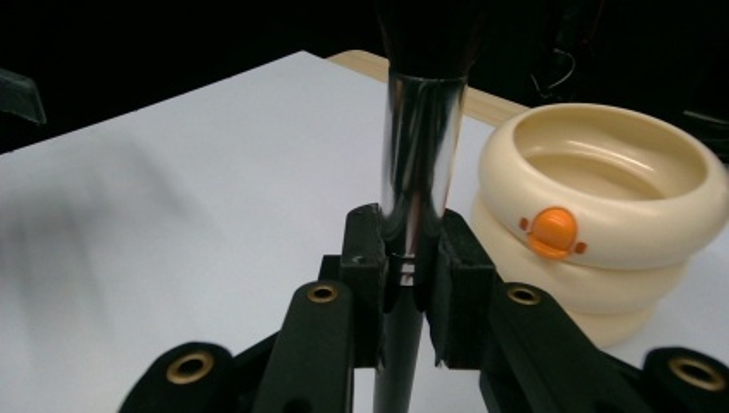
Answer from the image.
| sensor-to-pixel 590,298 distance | 16.3 cm. |
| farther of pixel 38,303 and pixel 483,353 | Pixel 38,303. |
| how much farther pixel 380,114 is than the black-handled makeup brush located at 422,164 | 34.3 cm. |
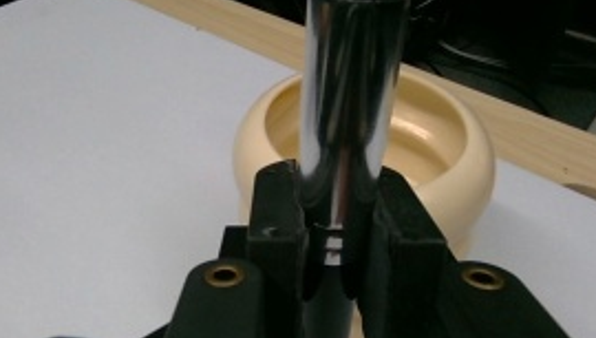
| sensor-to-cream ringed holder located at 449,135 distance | 20.7 cm. |
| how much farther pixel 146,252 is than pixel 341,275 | 18.0 cm. |
